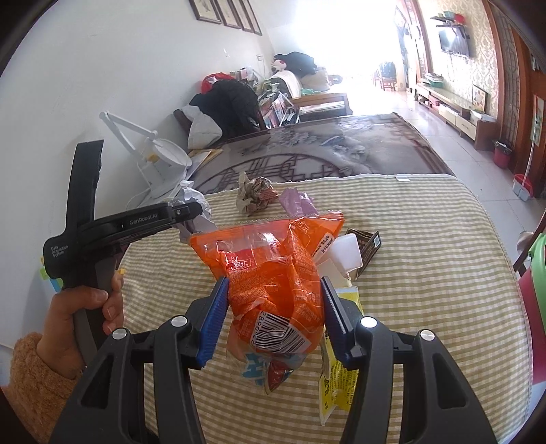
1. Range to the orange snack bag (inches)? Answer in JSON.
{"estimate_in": 4.5}
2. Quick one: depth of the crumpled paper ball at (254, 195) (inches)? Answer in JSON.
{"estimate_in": 14.0}
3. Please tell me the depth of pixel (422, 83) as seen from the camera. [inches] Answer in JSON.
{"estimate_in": 85.7}
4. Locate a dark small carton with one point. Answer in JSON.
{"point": [367, 244]}
